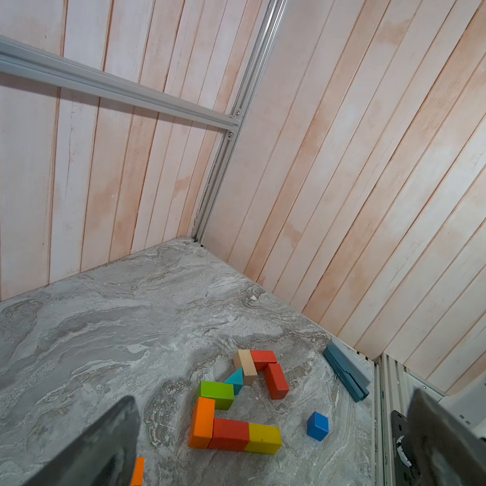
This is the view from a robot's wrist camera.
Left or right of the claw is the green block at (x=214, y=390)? left
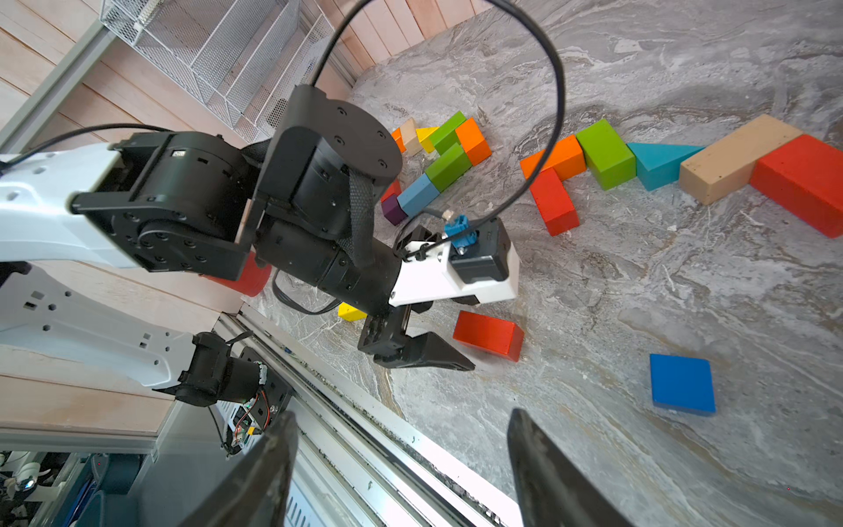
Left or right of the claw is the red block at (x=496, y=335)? right
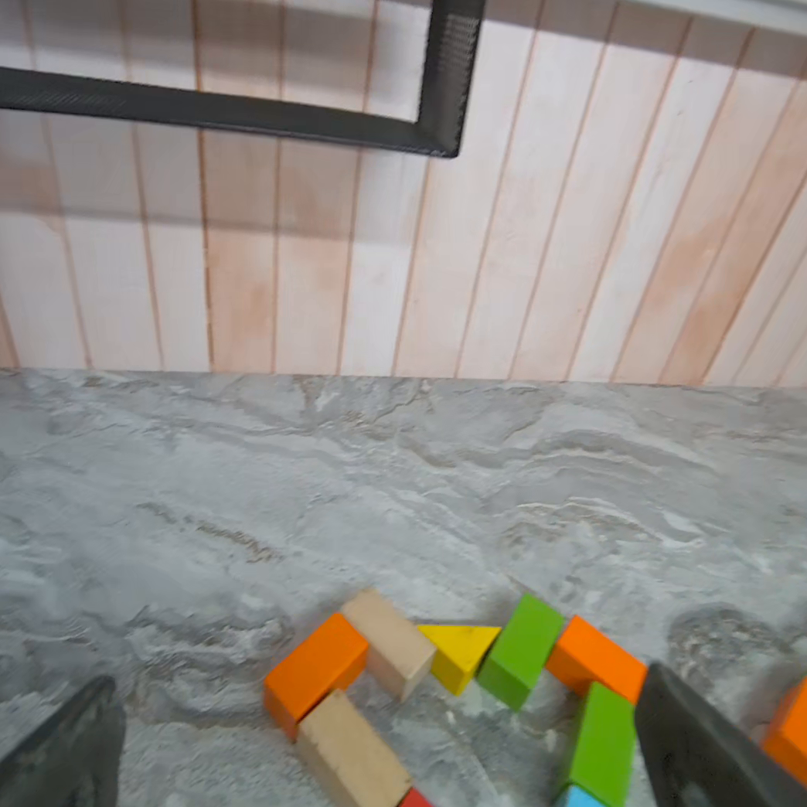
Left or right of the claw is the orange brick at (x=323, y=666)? left
